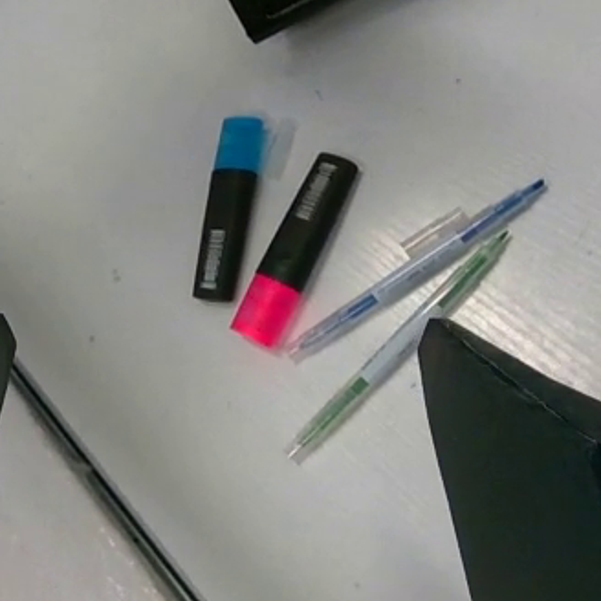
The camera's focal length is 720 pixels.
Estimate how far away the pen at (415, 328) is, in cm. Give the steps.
Real size ≈ 14.5 cm
Edges: (291, 457), (506, 235)
Size in the image = √((506 − 291)² + (457 − 235)²) = 309 px
Distance from the camera = focal length × real size / size in the image = 720 × 14.5 / 309 = 33.8 cm
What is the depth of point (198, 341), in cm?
39.1
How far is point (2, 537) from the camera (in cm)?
40.9
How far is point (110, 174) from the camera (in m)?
0.46
